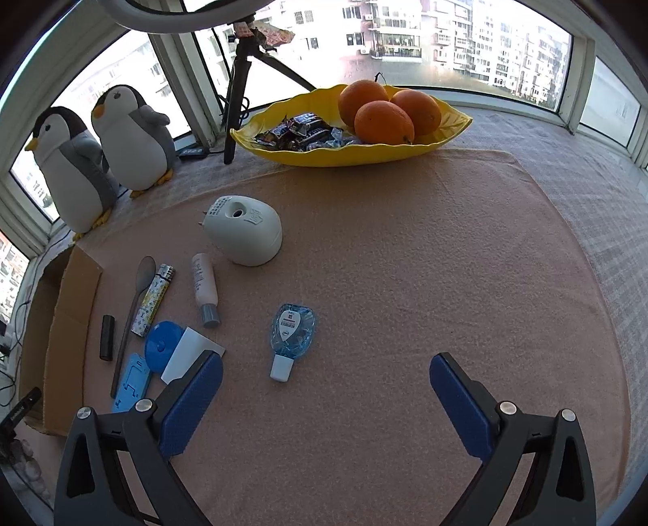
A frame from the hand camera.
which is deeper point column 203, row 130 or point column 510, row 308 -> point column 203, row 130
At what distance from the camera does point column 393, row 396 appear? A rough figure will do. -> 15 centimetres
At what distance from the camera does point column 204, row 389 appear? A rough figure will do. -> 9 centimetres
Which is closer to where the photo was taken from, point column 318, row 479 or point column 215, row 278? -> point column 318, row 479
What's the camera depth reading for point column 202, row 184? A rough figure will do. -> 31 centimetres
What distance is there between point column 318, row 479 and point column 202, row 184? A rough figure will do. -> 37 centimetres
